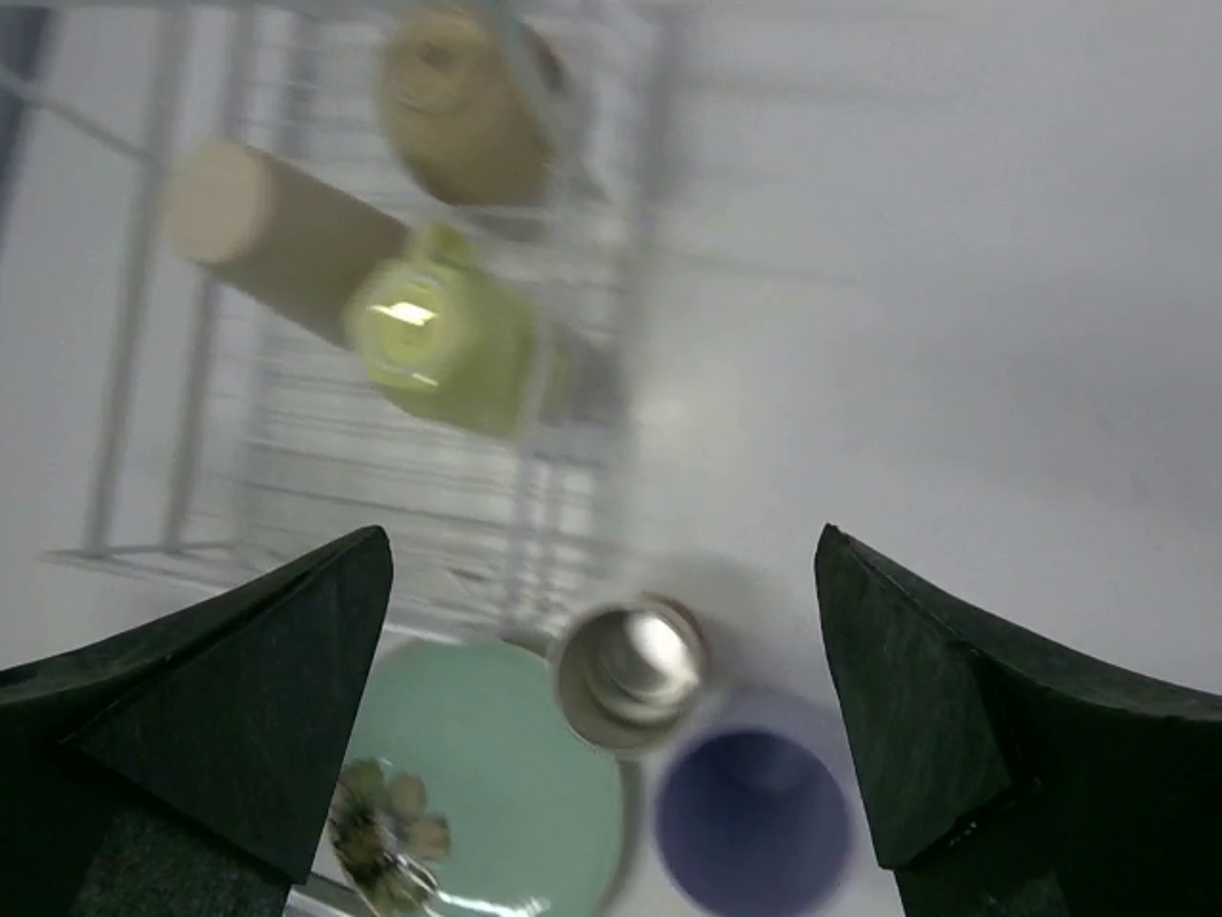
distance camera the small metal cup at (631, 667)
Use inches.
17.4 in.

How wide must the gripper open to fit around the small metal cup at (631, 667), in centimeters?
8.4 cm.

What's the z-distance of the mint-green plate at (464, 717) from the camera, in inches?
18.5 in.

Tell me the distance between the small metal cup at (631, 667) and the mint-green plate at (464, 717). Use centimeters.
11.5 cm.

